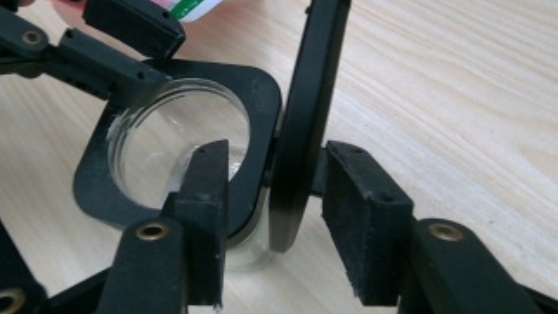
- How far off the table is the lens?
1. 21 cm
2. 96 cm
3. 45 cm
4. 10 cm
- 1
